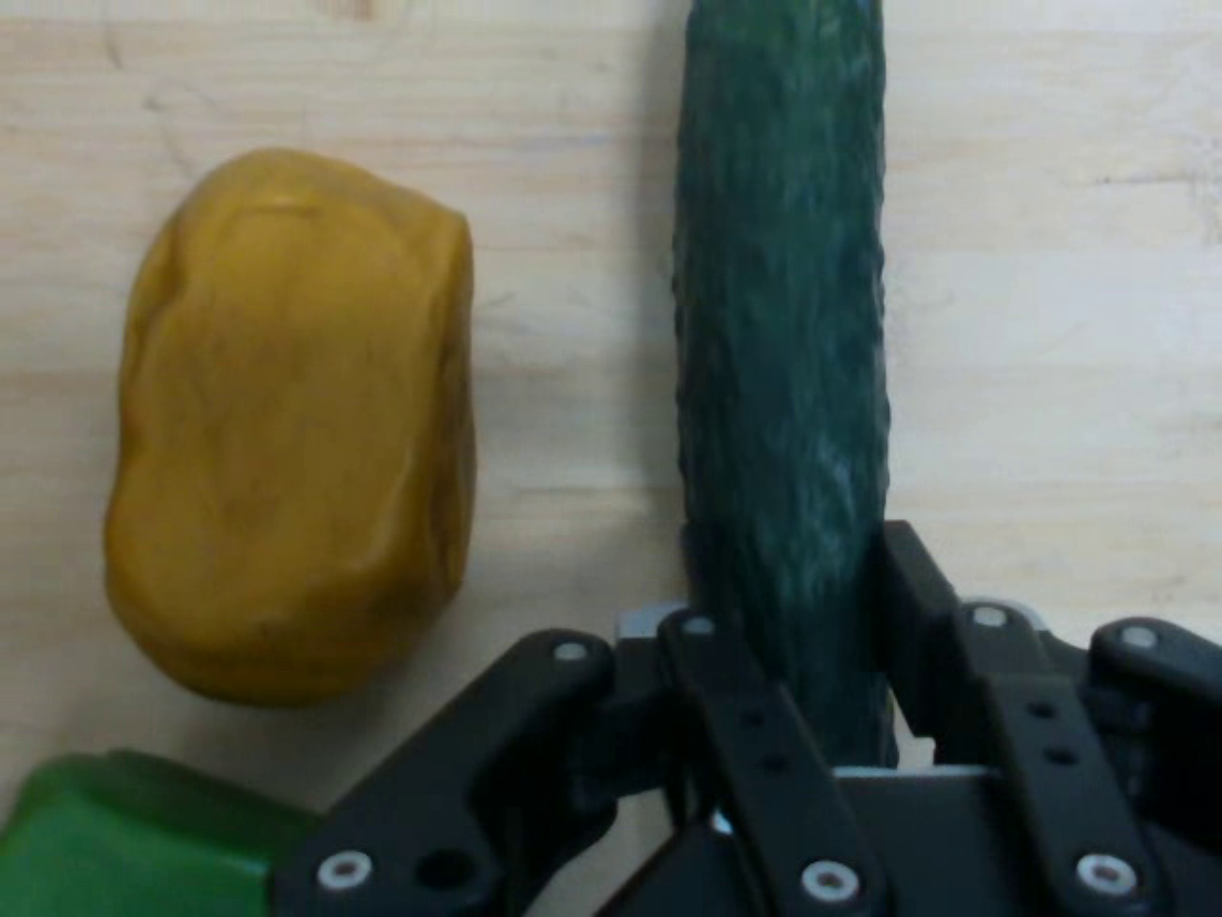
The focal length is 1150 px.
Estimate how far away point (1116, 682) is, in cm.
14.7
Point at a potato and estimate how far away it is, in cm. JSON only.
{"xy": [287, 428], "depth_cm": 18.0}
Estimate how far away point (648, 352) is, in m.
0.233
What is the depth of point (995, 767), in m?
0.116
